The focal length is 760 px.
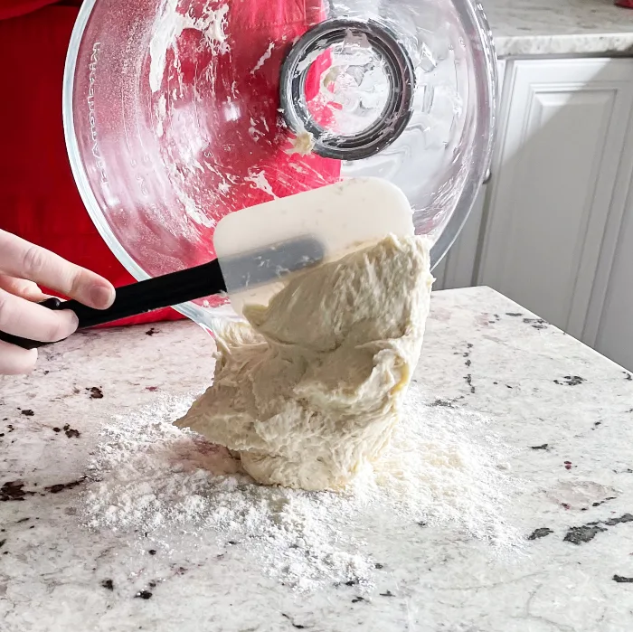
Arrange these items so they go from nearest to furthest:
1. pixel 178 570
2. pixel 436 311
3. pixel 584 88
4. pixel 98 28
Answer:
pixel 178 570 < pixel 98 28 < pixel 436 311 < pixel 584 88

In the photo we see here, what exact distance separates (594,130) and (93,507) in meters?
1.44

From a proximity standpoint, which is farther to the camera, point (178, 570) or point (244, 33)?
point (244, 33)

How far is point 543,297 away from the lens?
1843 millimetres

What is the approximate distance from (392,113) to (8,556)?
1.63ft

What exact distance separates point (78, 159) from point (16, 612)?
1.24ft

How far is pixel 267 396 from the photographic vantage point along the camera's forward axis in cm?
66

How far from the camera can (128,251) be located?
0.69 meters

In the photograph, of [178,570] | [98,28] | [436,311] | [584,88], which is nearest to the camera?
[178,570]

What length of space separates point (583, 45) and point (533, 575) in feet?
4.34

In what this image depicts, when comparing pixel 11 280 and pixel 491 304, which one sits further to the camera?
pixel 491 304

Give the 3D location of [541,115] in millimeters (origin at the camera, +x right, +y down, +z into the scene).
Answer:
(483, -431, 1640)

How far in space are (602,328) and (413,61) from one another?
136cm

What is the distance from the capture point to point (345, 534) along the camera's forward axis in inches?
24.5

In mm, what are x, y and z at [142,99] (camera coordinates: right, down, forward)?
(-167, -208, 732)

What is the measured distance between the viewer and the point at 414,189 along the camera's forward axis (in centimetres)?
72

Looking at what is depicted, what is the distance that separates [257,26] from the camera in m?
0.73

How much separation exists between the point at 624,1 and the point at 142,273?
1.68 m

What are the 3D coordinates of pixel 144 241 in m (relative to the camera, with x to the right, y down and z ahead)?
(-0.16, -0.07, 0.71)

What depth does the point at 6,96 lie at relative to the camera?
0.86 meters

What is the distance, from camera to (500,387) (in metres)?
0.85

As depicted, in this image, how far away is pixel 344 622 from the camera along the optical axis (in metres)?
0.53
